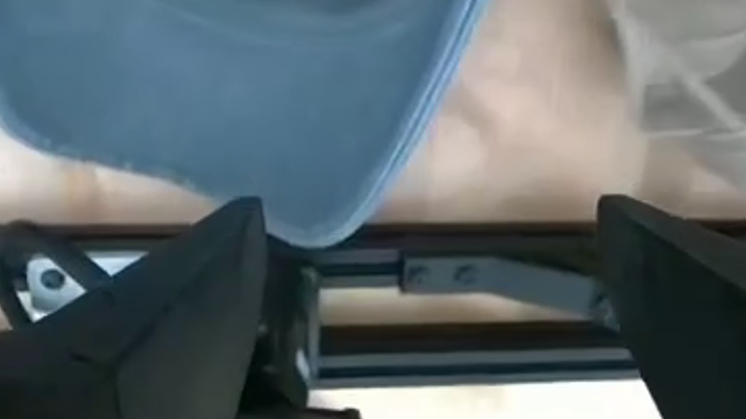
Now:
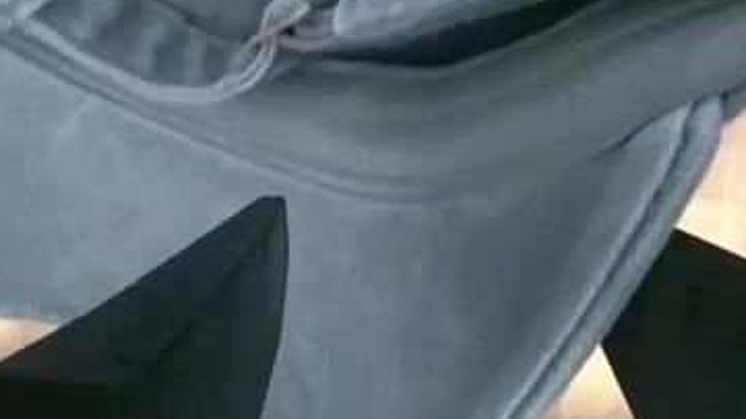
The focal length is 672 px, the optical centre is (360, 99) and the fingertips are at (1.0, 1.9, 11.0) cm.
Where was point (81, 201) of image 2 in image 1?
[141, 64]
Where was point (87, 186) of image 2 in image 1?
[146, 55]
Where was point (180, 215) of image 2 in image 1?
[202, 71]
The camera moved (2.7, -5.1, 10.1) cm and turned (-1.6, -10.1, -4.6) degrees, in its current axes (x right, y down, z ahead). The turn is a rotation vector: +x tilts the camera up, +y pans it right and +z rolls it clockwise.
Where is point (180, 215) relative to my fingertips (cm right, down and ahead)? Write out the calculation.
Match in image 1: (202, 71)
Lens distortion: small
Corrected for the turn = (202, 71) rotated by (1.6, 10.1, 4.6) degrees = (326, 45)
Disparity in y = 45 - 215 = -170 px
Pixels from centre = 45 - 99 = -54 px
Depth = (focal length × move down - pixels from centre × move ahead) / disparity = (672 × (-5.1) - (-54) × 10.1) / (-170) = (-3427.2 - (-545.4)) / (-170) = -2881.8 / (-170) = 17.0 cm
Right of the camera = (x - centre x) × depth / focal length = (180 - 360) × 17.0 / 672 = -4.6 cm
Down from the camera = (y - centre y) × depth / focal length = (215 - 99) × 17.0 / 672 = 2.9 cm
From the fingertips = (right, down, depth) - fingertips = (-4.6, 2.9, 17.0) - (1.0, 1.9, 11.0) = (-5.6, 1.0, 6.0) cm
Between the fingers? no
